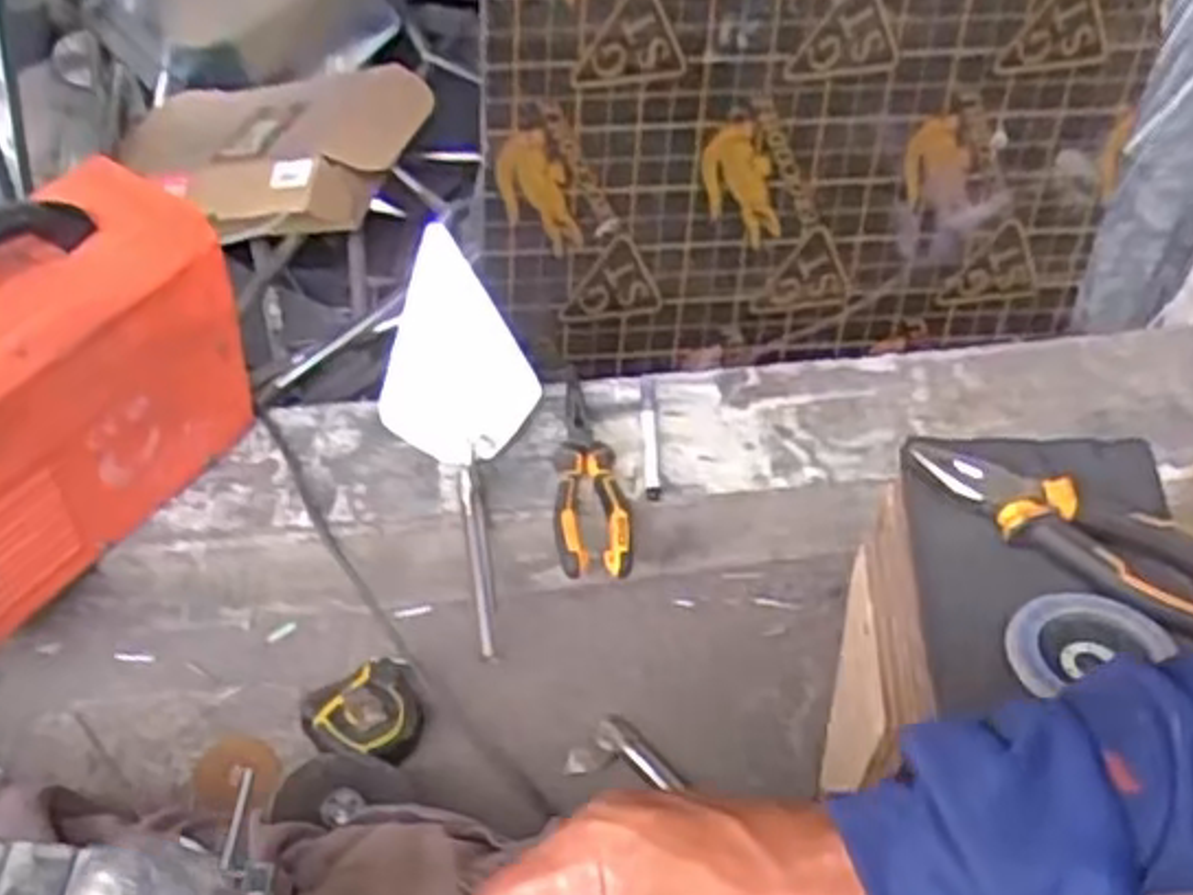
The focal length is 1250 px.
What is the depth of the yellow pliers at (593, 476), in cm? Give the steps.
Edges: (573, 373), (573, 580)
Actual size across the line of sight ≈ 16.2 cm
Size in pixels = 580 - 373 = 207 px
Depth = focal length × actual size / size in pixels = 1250 × 16.2 / 207 = 97.8 cm
